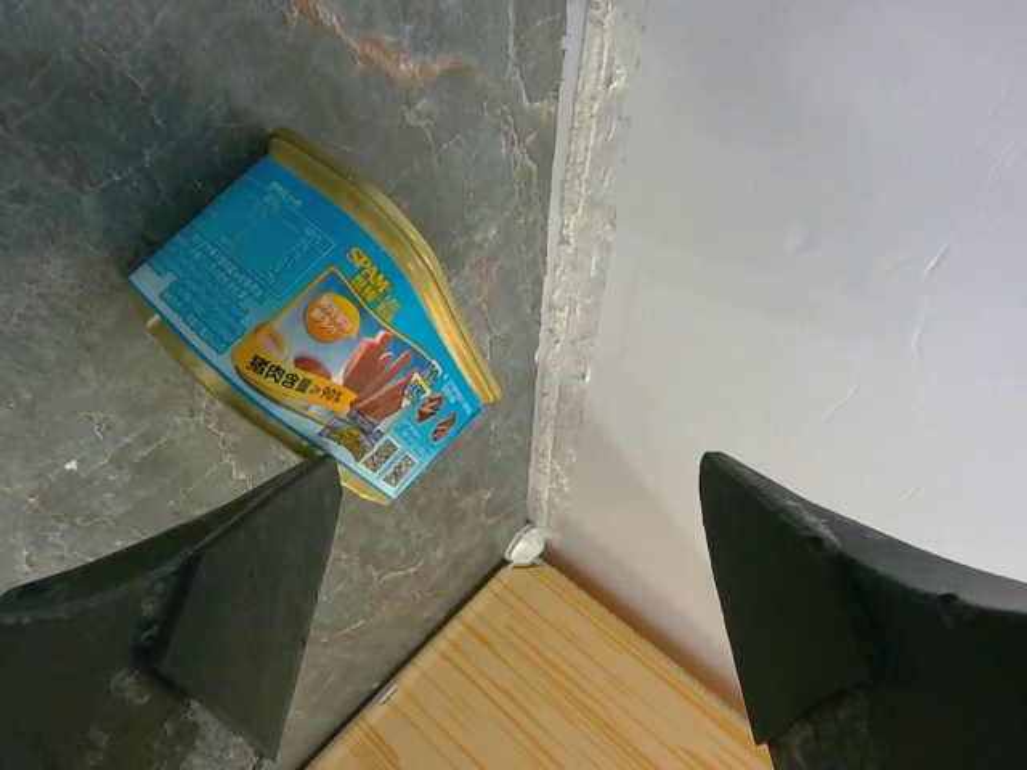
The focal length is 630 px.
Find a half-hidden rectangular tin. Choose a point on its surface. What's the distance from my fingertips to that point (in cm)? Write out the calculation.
Where the fingertips would meet: pixel (513, 464), depth: about 14.9 cm
Half-hidden rectangular tin: pixel (300, 297), depth: about 12.3 cm
Ahead = object depth - fingertip depth = 12.3 - 14.9 = -2.6 cm
Right of the fingertips: about -4.2 cm
Down from the fingertips: about -3.6 cm
Distance = sqrt(ahead^2 + right^2 + down^2) = sqrt((-2.6)^2 + (-4.2)^2 + (-3.6)^2) = 6.1 cm
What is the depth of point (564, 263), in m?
0.289
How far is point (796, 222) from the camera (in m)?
0.208
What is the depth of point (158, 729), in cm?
7.6
